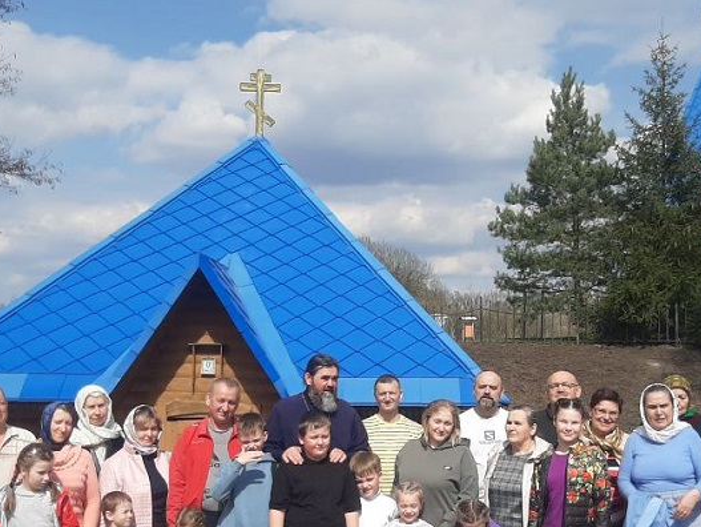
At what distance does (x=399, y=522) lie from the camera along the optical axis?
20.4ft

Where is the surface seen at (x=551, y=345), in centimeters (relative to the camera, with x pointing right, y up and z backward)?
(497, -203, -2623)

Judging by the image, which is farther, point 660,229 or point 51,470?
point 660,229

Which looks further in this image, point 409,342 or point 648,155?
point 648,155

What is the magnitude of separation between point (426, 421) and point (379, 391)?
0.73 meters

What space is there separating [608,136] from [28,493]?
25.3m

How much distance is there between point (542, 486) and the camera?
597cm

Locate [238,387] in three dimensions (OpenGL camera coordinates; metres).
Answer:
(-0.67, -0.75, -6.38)

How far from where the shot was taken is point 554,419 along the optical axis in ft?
19.8

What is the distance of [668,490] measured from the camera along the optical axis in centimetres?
574

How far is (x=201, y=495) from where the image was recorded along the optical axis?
640 cm

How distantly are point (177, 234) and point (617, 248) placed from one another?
1750cm

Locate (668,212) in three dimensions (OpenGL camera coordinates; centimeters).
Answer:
(737, 117, -2470)

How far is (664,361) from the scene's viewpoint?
949 inches

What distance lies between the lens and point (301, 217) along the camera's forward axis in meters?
10.7

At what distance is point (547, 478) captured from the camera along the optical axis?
19.5 feet

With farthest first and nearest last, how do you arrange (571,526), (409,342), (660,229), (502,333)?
(502,333), (660,229), (409,342), (571,526)

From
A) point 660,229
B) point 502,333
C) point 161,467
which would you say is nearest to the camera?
point 161,467

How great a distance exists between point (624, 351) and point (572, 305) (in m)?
2.80

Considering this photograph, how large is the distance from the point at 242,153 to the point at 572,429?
6155mm

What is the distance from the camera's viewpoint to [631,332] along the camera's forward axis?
25.5m

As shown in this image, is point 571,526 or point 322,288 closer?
point 571,526

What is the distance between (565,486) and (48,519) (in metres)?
2.88
